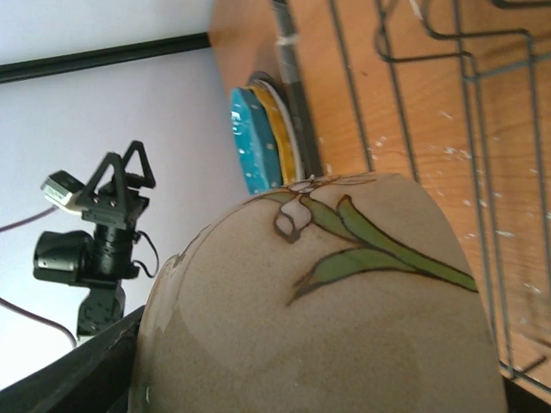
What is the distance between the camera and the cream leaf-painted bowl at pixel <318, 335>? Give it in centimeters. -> 5.9cm
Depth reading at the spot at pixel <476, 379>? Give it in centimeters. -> 5.6cm
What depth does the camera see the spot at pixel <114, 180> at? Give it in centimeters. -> 43.7cm
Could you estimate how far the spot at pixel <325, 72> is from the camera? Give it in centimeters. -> 36.8cm
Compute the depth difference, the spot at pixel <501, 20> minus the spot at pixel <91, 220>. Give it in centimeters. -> -25.8cm
